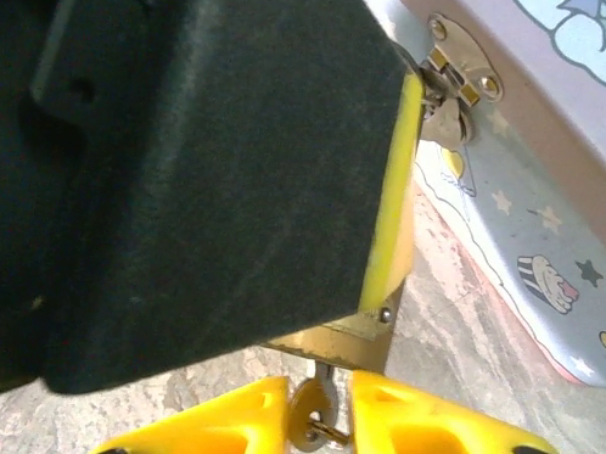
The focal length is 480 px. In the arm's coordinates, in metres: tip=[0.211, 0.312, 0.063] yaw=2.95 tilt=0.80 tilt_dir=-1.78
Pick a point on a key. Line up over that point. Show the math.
Key: pixel (314, 413)
Where the gripper would land: (320, 398)
Offset right in the image ≈ -0.002 m
Offset up in the image ≈ -0.002 m
Image right, in the arm's axes = (cos(yaw), sin(yaw)) = (cos(2.95), sin(2.95)) = (-0.982, 0.190)
Image up, in the arm's axes = (-sin(yaw), cos(yaw)) = (-0.190, -0.982)
Move = offset right · image right + offset up · image up = -0.002 · (-0.982, 0.190) + (-0.002) · (-0.190, -0.982) = (0.002, 0.002) m
Goal = tip + move = (0.211, 0.312) + (0.002, 0.002) = (0.213, 0.314) m
Length of the move = √(0.002² + 0.002²) = 0.003 m
Lined up before moving (within 0.02 m)? 0.003 < 0.02, so yes
